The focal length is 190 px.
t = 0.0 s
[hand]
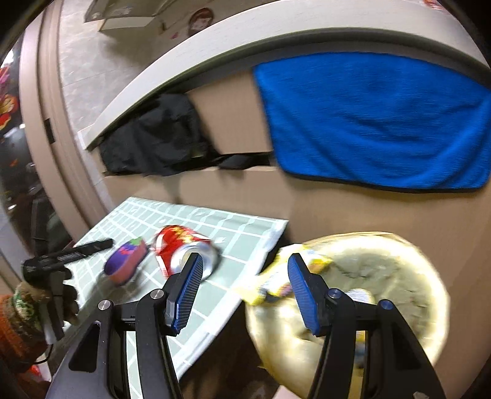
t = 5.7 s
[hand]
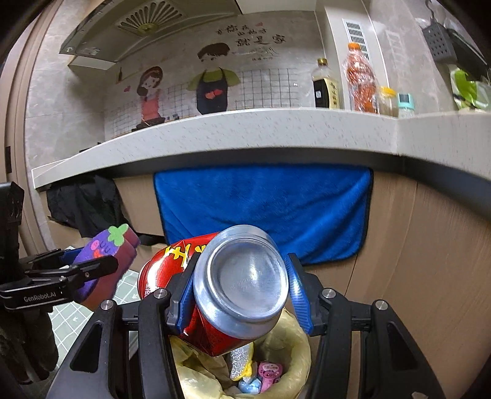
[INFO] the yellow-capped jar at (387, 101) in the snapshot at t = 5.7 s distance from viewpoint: 34.1 centimeters
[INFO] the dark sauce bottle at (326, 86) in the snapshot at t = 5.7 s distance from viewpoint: 46.2 centimeters
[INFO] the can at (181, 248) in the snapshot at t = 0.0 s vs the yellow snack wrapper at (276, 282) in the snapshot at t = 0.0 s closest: the yellow snack wrapper
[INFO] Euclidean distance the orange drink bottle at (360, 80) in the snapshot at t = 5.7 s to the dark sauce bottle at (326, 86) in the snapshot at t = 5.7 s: 13.2 centimeters
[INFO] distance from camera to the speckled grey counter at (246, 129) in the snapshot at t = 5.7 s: 23.8 centimeters
